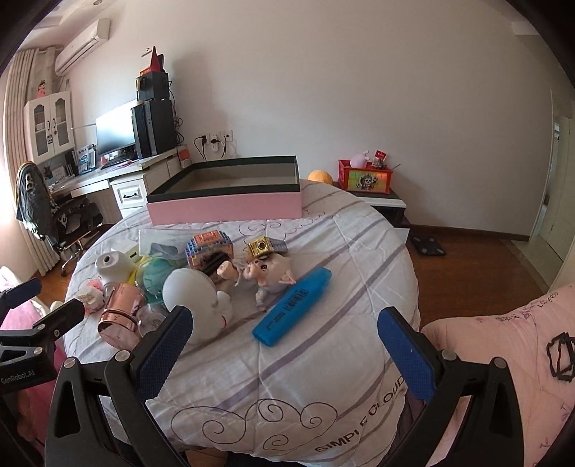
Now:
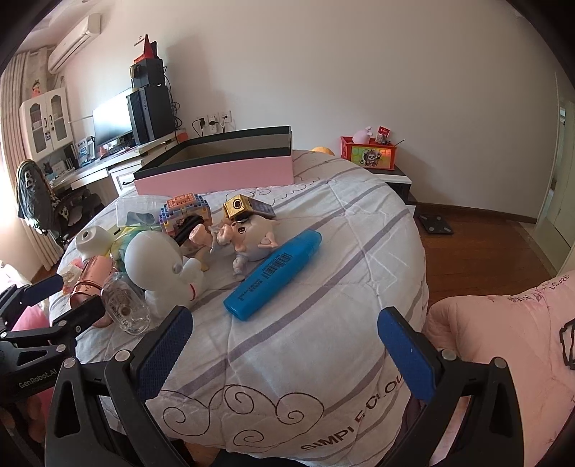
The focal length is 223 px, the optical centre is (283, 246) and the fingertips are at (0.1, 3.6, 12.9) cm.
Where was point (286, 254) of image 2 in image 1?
[303, 289]
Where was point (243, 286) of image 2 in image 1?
[269, 317]
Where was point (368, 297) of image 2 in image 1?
[370, 326]
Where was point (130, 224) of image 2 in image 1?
[153, 254]
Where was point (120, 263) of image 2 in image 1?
[147, 292]
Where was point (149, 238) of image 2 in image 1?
[190, 276]
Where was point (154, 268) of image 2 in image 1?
[194, 303]
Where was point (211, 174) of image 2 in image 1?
[224, 204]
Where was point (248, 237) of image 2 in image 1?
[270, 274]
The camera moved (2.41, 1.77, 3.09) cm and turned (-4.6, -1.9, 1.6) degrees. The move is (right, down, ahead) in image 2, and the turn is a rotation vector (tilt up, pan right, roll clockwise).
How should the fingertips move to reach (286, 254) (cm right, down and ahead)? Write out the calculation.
Same point in image 1: (303, 289)
Lens distortion: small
Without the rotation = (303, 289) rotated by (4.6, 1.9, -1.6) degrees = (311, 270)
Disparity in x = 311 - 286 = 25 px
Pixels from centre = 311 - 283 = 28 px
Depth = (focal length × move right - pixels from centre × move ahead) / disparity = (223 × 2.41 - 28 × 3.09) / 25 = (537.43 - 86.52) / 25 = 450.91 / 25 = 18.0 cm
Right of the camera = (x - centre x) × depth / focal length = (286 - 283) × 18.0 / 223 = 0.2 cm
Down from the camera = (y - centre y) × depth / focal length = (254 - 246) × 18.0 / 223 = 0.6 cm
From the fingertips = (right, down, depth) - fingertips = (0.2, 0.6, 18.0) - (0.1, 3.6, 12.9) = (0.1, -3.0, 5.1) cm
Between the fingers? no
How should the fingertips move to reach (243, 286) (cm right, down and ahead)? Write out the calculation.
Same point in image 1: (269, 317)
Lens distortion: small
Without the rotation = (269, 317) rotated by (4.6, 1.9, -1.6) degrees = (278, 298)
Disparity in x = 278 - 243 = 35 px
Pixels from centre = 278 - 283 = -5 px
Depth = (focal length × move right - pixels from centre × move ahead) / disparity = (223 × 2.41 - (-5) × 3.09) / 35 = (537.43 - (-15.45)) / 35 = 552.88 / 35 = 15.8 cm
Right of the camera = (x - centre x) × depth / focal length = (243 - 283) × 15.8 / 223 = -2.8 cm
Down from the camera = (y - centre y) × depth / focal length = (286 - 246) × 15.8 / 223 = 2.8 cm
From the fingertips = (right, down, depth) - fingertips = (-2.8, 2.8, 15.8) - (0.1, 3.6, 12.9) = (-2.9, -0.8, 2.9) cm
Between the fingers? no
